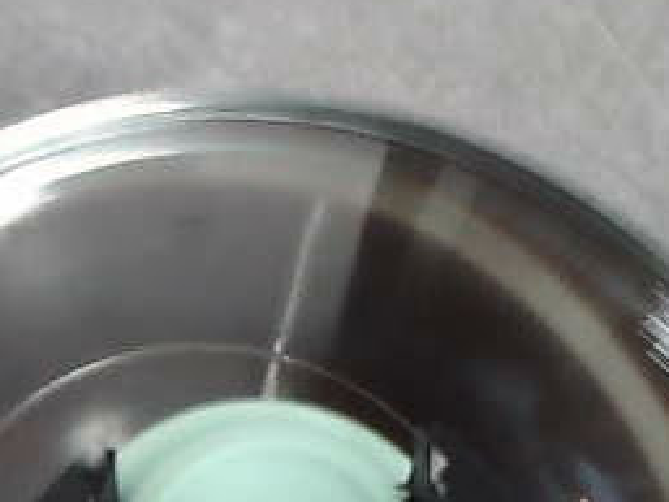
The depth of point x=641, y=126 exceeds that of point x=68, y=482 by 25 cm.
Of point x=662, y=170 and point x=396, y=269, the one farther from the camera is point x=662, y=170.
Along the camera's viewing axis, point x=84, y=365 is 19 cm out.
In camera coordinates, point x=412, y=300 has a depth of 20 cm.
